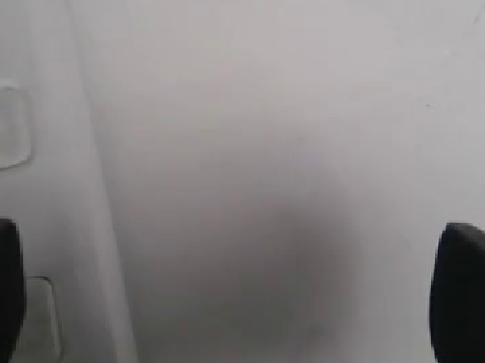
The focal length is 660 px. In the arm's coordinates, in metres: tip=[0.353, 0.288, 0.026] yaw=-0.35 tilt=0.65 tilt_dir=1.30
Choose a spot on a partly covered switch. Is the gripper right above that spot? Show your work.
Partly covered switch: at (42, 327)
Where the gripper would land: (231, 306)
Error right in the picture ≈ -0.038 m
Error up in the picture ≈ -0.004 m
Picture right, in the arm's axes = (cos(yaw), sin(yaw)) = (cos(-0.35), sin(-0.35)) = (0.939, -0.343)
Picture up, in the arm's axes = (-sin(yaw), cos(yaw)) = (0.343, 0.939)
Move = error right × picture right + error up × picture up = -0.038 × (0.939, -0.343) + (-0.004) × (0.343, 0.939) = (-0.037, 0.009) m
Target = tip + move = (0.353, 0.288) + (-0.037, 0.009) = (0.316, 0.297) m
Length of the move = √((-0.037)² + 0.009²) = 0.038 m
Lined up (within 0.02 m)? 0.038 ≥ 0.02, so no
